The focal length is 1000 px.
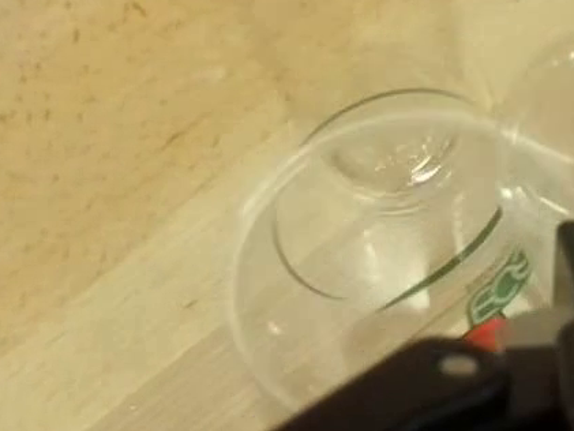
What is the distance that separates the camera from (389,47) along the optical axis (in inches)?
13.19

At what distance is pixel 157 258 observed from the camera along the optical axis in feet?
1.201

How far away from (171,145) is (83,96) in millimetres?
31

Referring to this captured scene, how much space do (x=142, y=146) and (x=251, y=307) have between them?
0.072 metres

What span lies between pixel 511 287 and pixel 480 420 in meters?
0.265

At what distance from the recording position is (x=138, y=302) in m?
0.373

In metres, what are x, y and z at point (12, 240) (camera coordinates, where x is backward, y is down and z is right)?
(-0.363, 0.009, -0.092)

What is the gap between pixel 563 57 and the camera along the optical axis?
337 mm

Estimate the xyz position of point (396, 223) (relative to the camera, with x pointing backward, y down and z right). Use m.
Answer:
(-0.362, 0.003, 0.040)

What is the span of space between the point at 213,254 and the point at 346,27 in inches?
3.71

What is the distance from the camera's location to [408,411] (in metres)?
0.109

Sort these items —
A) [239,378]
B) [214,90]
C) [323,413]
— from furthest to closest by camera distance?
[239,378] > [214,90] > [323,413]

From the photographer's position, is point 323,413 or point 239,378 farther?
point 239,378

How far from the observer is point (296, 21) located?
1.085ft

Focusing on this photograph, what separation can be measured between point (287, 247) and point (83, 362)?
8.7 cm

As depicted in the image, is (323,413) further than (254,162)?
No

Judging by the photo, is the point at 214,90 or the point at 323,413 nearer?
the point at 323,413

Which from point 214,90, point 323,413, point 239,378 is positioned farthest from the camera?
point 239,378

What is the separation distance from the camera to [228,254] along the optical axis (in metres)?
0.366

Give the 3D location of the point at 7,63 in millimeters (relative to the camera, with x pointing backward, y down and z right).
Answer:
(-337, -47, -86)

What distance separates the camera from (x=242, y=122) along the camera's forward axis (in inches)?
13.60

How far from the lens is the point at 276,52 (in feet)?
1.101

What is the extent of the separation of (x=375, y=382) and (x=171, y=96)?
0.238m
